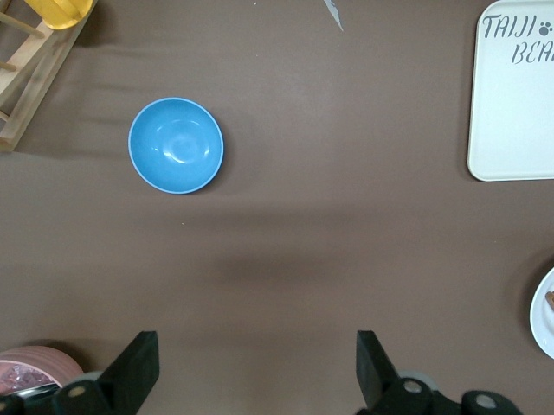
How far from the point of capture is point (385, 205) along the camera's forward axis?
54.6cm

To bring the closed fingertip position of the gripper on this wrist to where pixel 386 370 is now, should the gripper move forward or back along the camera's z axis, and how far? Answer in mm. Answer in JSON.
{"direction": "back", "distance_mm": 49}

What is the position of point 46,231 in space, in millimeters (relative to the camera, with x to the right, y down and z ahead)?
(-382, 33, 543)

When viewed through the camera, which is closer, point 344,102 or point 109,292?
point 344,102

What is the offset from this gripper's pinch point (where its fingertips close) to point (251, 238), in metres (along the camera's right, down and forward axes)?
(-0.036, -0.018, 0.388)

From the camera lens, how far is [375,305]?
0.579 metres

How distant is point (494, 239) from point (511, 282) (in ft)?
0.282

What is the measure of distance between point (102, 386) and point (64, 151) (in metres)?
0.516

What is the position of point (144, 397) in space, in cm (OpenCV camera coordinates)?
(-5.4, 7.4, 13.2)

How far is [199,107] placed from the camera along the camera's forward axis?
0.463m

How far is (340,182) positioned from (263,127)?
15.0 cm

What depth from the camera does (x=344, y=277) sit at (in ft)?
1.862

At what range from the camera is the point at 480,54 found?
1.651ft

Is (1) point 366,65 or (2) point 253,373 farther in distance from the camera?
(2) point 253,373

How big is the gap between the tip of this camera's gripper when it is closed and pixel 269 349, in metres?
0.464

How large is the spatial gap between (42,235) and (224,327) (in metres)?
0.336

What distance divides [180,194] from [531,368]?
0.698 m

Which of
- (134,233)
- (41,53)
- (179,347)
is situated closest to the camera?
(41,53)

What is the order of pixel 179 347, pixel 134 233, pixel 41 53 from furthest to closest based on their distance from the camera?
1. pixel 179 347
2. pixel 134 233
3. pixel 41 53

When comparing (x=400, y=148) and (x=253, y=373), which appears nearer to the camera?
(x=400, y=148)

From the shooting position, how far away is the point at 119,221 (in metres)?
0.543

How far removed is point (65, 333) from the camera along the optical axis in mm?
578

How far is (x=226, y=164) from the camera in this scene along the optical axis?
52.8cm

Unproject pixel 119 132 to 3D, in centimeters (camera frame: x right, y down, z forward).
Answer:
(-24.7, -12.2, 51.6)

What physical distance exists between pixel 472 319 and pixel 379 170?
1.043 feet

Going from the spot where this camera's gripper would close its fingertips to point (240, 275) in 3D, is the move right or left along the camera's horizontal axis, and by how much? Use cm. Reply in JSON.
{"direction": "left", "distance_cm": 5.6}

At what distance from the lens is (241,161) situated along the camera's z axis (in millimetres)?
528
